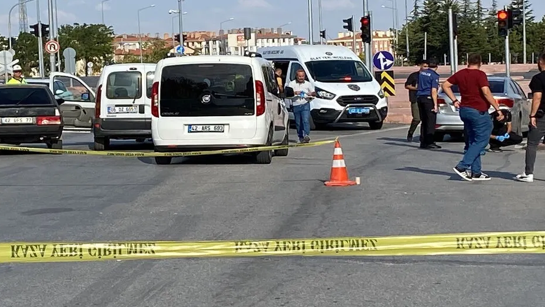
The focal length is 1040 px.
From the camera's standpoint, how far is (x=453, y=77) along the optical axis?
14306 mm

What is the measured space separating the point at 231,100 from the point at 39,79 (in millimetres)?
16183

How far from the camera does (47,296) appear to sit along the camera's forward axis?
686cm

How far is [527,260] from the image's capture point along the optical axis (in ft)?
26.1

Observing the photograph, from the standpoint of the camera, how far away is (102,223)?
402 inches

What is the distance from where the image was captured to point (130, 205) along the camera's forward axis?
11598 millimetres

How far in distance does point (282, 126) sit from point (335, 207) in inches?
291

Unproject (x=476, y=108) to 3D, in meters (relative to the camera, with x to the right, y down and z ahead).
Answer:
(2.71, -0.59, 13.84)

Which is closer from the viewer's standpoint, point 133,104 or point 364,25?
point 133,104

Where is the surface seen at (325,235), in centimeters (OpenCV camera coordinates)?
(47, 74, 925)

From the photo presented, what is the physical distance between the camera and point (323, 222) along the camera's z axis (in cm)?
1007

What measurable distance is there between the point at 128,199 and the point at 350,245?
4.44 m

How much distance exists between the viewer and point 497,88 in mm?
21239

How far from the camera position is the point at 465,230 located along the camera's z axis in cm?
949

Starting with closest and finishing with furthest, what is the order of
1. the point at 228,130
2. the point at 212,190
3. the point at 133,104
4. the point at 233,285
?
1. the point at 233,285
2. the point at 212,190
3. the point at 228,130
4. the point at 133,104

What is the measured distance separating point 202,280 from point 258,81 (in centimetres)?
932

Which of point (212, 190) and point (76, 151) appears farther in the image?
point (76, 151)

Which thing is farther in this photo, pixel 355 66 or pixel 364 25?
pixel 364 25

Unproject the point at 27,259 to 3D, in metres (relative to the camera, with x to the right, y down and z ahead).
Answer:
(-1.95, 0.84, 8.20)

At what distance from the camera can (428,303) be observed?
6.56m

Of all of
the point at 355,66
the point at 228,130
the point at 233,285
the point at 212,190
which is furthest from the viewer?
the point at 355,66

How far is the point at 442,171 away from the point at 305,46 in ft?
48.3

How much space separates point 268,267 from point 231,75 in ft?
29.3
